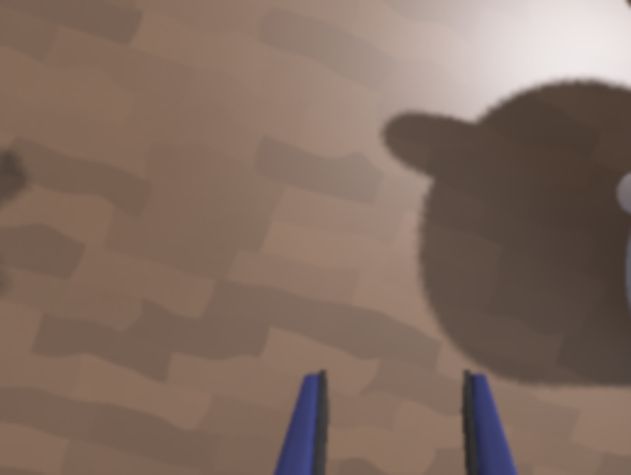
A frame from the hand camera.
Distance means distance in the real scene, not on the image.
Now find how far the spot at pixel x=539, y=238 is from the spot at pixel x=121, y=471. No need to be exact. about 12 centimeters
So how far away from us is the spot at pixel x=539, y=238 in this picture? No need to be exact. about 26 centimeters
Please tell me the depth of the spot at pixel x=145, y=25 as seen from the camera. No need to be exact. about 22 centimeters
please estimate depth for the spot at pixel x=282, y=265
No need to be exact. about 25 centimeters
